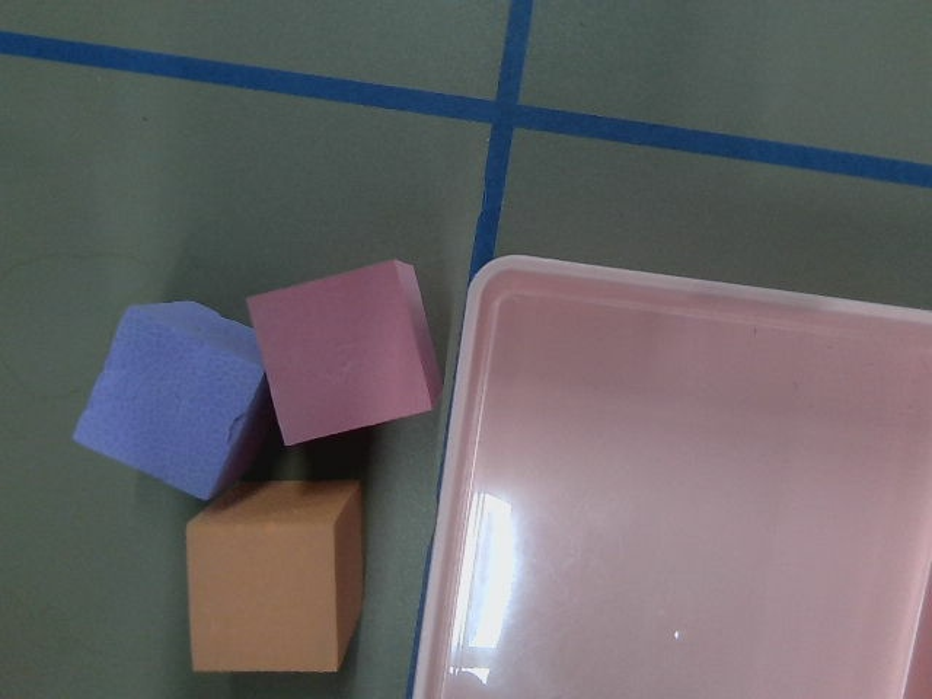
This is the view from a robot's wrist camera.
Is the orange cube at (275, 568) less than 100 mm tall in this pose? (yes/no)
Yes.
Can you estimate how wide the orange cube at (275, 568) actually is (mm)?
75
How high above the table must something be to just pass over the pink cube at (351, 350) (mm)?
58
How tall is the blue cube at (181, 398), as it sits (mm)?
57
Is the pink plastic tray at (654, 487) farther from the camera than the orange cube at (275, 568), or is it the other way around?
pink plastic tray
